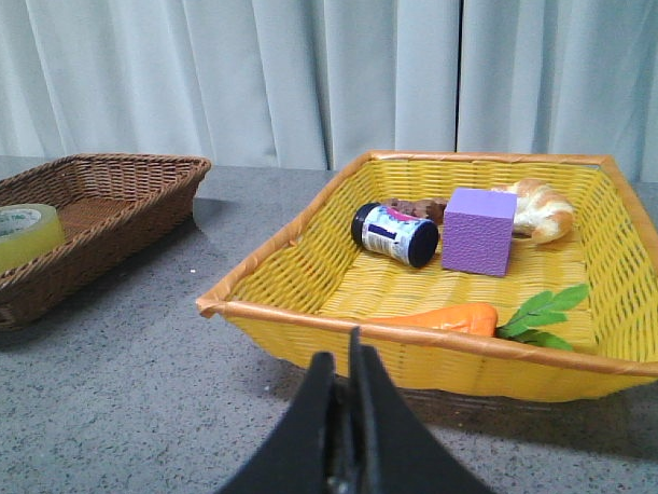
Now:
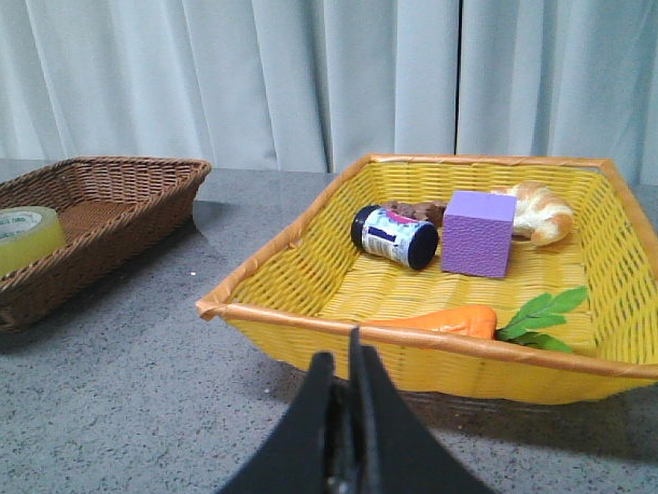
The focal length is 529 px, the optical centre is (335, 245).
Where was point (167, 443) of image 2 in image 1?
[167, 441]
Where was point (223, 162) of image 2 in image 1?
[223, 159]
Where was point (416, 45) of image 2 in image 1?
[416, 42]
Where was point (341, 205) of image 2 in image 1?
[342, 202]
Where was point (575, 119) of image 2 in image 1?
[576, 116]
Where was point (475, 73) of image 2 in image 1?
[476, 70]
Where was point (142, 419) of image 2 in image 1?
[142, 416]
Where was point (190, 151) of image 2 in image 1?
[189, 148]
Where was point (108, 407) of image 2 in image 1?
[107, 404]
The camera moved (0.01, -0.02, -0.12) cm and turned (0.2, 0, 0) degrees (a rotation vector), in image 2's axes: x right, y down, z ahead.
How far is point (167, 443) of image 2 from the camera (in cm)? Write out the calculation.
Match in image 1: (167, 441)
Lens distortion: small
Without the rotation = (167, 441) rotated by (-0.2, 0, 0) degrees = (167, 443)
Shift in x = 167 - 167 = 0 px, too small to triangulate
Depth by eye: about 34.6 cm
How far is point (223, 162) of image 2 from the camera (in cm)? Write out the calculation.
Match in image 1: (223, 159)
Lens distortion: small
Without the rotation = (223, 159) rotated by (-0.2, 0, 0) degrees = (223, 161)
Shift in y = 161 - 162 = -1 px, too small to triangulate
Depth by eye: about 88.7 cm
